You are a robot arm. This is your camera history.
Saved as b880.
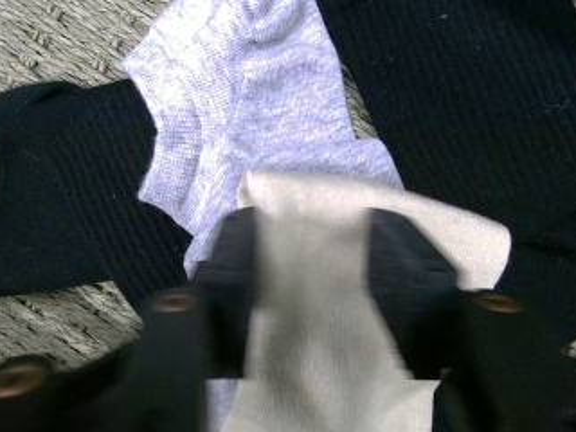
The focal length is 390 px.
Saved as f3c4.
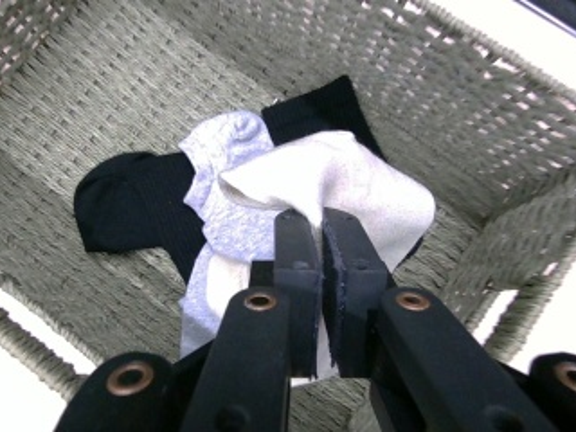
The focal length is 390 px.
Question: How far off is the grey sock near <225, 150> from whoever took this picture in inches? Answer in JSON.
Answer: {"estimate_in": 11.2}

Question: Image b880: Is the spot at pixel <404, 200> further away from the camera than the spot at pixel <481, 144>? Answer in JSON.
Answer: {"estimate": false}

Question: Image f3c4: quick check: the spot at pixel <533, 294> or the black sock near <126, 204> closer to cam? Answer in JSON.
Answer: {"estimate": "spot at pixel <533, 294>"}

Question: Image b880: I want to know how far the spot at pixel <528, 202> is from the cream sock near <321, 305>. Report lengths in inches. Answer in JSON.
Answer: {"estimate_in": 3.2}

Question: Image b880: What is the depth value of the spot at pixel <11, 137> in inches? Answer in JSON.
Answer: {"estimate_in": 5.3}

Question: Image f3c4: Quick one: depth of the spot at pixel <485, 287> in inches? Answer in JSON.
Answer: {"estimate_in": 9.2}

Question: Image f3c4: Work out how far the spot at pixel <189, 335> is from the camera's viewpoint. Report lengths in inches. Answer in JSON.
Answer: {"estimate_in": 10.3}

